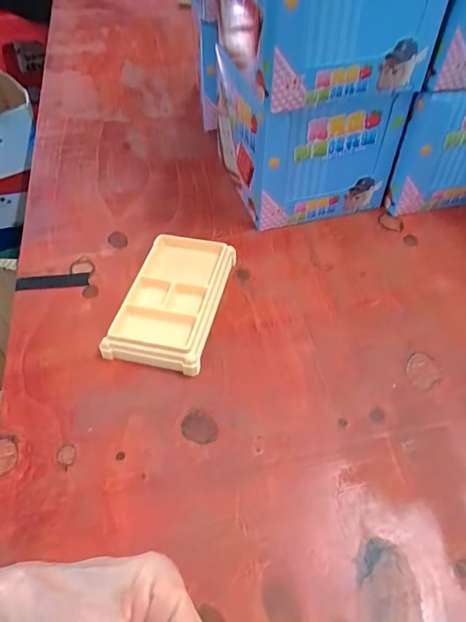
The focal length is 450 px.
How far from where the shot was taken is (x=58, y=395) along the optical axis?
0.350 metres

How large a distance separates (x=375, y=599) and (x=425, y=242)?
0.343 metres

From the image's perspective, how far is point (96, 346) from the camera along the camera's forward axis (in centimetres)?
38.0

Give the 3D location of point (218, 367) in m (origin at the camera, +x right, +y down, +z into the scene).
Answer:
(-0.012, 0.047, 0.369)

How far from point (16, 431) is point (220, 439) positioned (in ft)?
0.491

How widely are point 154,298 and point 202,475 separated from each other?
168 millimetres

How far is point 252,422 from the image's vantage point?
0.331 meters

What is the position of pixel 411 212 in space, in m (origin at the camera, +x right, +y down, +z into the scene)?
(0.198, -0.110, 0.497)

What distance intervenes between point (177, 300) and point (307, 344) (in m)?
0.121

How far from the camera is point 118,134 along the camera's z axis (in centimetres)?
63.0

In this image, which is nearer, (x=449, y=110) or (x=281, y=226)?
(x=449, y=110)

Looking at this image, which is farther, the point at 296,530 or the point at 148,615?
the point at 296,530

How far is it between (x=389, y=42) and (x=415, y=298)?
215 mm

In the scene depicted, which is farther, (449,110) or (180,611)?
(449,110)

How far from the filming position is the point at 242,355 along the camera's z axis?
37.6 cm

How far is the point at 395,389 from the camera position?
353 millimetres

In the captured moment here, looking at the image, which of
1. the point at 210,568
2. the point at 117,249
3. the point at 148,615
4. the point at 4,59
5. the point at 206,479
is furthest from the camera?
the point at 4,59

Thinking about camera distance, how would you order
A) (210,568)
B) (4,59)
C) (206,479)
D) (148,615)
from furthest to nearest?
(4,59) → (206,479) → (210,568) → (148,615)

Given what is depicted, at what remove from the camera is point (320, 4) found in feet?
1.062

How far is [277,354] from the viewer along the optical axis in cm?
37.7

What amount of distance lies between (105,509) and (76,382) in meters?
0.106

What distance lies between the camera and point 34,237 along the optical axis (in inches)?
18.69

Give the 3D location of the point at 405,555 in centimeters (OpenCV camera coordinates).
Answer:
(10.6, 14.9, 27.3)
